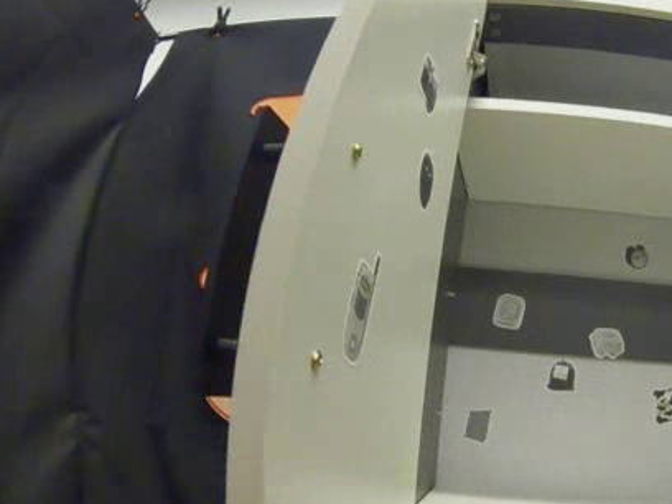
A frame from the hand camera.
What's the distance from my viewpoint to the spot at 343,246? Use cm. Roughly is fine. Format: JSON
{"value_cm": 20}
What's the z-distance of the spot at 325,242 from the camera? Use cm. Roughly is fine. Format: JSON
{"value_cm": 18}
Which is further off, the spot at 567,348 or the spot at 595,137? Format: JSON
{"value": "spot at 567,348"}
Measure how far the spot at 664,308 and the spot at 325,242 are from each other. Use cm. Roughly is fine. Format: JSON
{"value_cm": 54}
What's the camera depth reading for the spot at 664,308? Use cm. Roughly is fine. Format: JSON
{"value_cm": 54}
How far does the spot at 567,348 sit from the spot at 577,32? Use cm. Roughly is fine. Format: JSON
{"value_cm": 43}
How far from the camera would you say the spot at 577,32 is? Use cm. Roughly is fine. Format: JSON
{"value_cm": 52}
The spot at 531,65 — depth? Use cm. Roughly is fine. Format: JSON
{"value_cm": 60}
